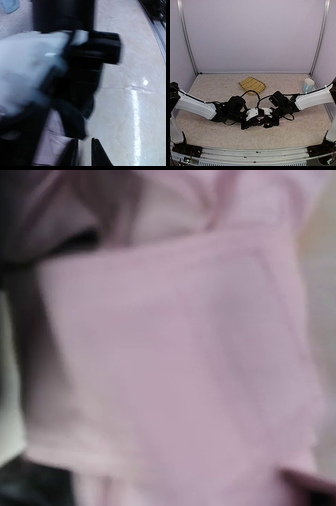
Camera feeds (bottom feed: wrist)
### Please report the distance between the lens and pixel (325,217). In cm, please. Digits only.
11.0

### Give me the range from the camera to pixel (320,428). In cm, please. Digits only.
10.2

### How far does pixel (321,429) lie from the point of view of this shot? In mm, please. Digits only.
102

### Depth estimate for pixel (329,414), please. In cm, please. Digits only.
10.3

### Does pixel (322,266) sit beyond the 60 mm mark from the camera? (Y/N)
Y

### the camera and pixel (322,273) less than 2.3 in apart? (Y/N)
N

